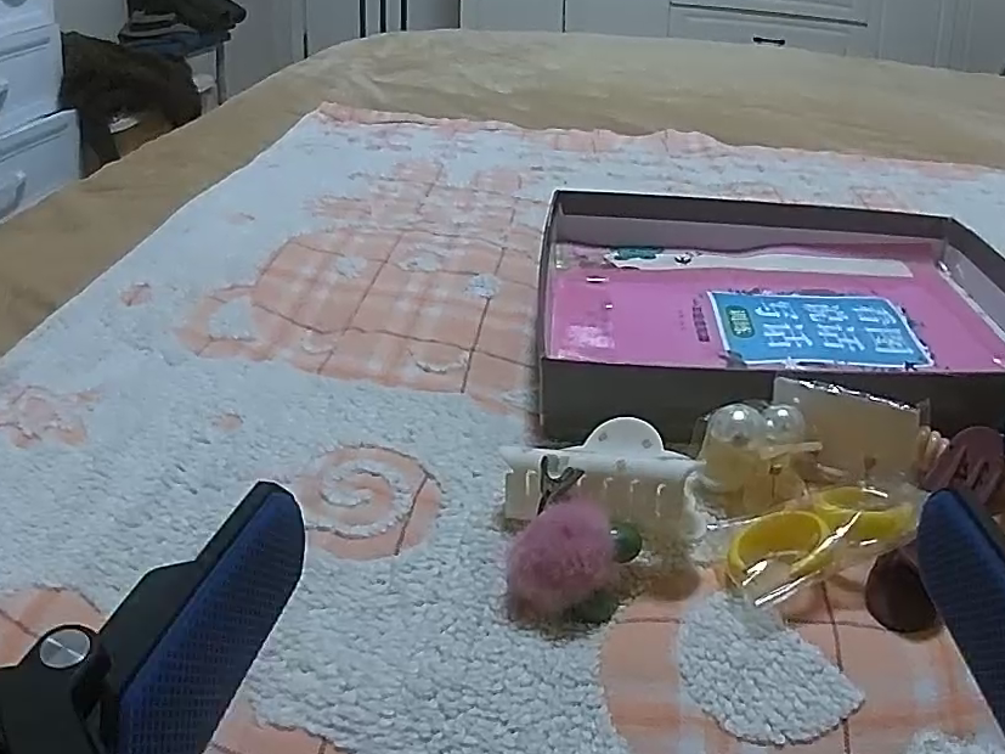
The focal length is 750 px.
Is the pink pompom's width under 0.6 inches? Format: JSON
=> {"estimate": false}
